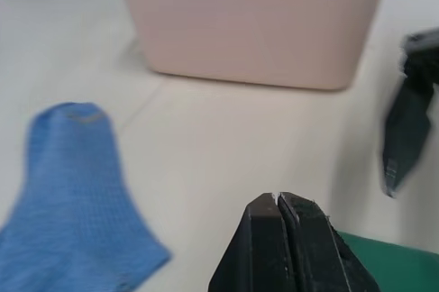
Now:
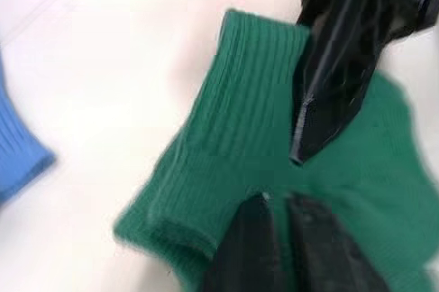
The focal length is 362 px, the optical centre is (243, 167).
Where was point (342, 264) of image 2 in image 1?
on the gripper
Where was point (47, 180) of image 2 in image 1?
[166, 276]
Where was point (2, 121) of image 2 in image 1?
[124, 212]
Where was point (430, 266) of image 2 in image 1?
out of view
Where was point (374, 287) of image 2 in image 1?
on the gripper
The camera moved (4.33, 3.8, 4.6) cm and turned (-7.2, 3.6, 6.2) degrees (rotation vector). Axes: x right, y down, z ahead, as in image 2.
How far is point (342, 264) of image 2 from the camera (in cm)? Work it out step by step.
In image 1: it moves with the camera, so can't triangulate
Depth ≈ 6.7 cm
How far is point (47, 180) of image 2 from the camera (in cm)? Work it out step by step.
In image 1: (166, 276)
Lens distortion: small
Corrected for the turn = (166, 276) rotated by (7.2, -3.6, -6.2) degrees = (154, 238)
Shift in x = 154 - 47 = 107 px
Pixels from centre = 154 - 243 = -89 px
Depth = (focal length × move right - pixels from centre × move ahead) / shift = (362 × 4.33 - (-89) × 4.6) / 107 = (1567.46 - (-409.4)) / 107 = 1976.86 / 107 = 18.5 cm
